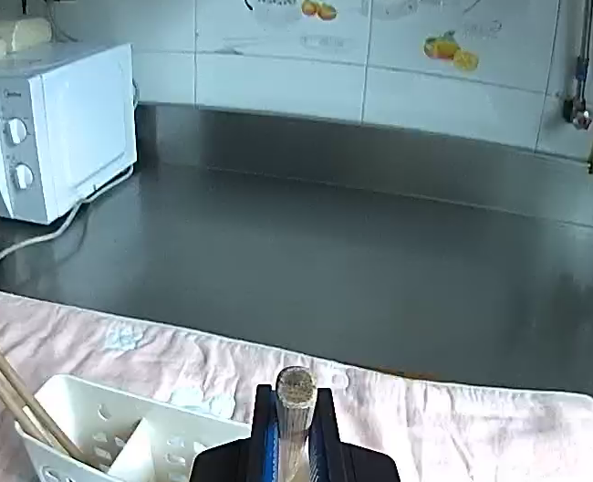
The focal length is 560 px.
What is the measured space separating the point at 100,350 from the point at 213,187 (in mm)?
497

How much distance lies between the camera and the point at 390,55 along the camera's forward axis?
962 mm

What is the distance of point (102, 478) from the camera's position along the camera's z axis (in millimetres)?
281

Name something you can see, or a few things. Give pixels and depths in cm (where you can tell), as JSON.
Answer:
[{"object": "holder", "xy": [124, 474]}, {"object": "white microwave", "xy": [15, 136], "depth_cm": 76.6}]

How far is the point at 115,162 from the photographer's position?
1.001m

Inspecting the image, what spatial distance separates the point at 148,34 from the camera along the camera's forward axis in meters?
1.035

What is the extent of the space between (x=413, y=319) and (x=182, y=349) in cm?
28.8

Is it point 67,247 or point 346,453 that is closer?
point 346,453

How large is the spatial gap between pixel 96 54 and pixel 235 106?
0.299 m

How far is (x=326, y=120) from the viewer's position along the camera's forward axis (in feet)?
3.367

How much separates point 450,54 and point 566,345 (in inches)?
21.53

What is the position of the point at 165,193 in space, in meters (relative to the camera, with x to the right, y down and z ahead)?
(-0.234, -0.085, 0.987)

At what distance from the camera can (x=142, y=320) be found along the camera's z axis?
2.091 feet

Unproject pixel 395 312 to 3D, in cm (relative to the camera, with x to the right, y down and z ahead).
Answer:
(12.6, 9.0, 70.4)

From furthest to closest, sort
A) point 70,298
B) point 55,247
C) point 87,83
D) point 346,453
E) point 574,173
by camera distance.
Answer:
point 574,173
point 87,83
point 55,247
point 70,298
point 346,453

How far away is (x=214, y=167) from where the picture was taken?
1.112 m

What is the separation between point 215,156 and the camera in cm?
110.2

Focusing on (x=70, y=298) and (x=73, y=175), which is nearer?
(x=70, y=298)
